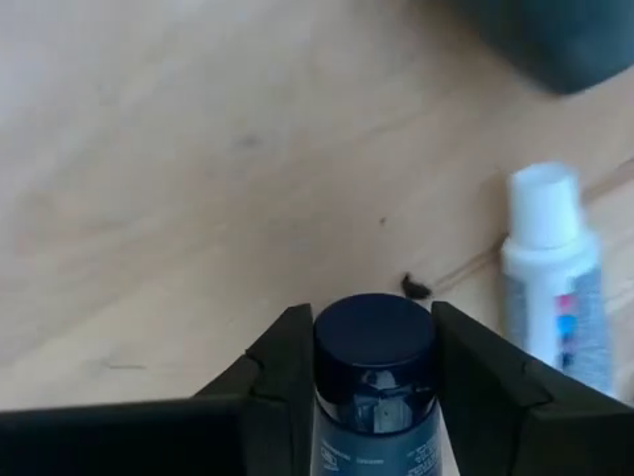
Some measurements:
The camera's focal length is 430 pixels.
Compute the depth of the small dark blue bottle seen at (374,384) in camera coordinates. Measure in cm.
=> approximately 8.1 centimeters
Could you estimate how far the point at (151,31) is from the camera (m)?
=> approximately 0.100 meters
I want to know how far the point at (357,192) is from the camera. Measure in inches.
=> approximately 4.6 inches
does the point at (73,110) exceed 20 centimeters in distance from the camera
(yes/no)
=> no
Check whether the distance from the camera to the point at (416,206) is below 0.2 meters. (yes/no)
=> yes
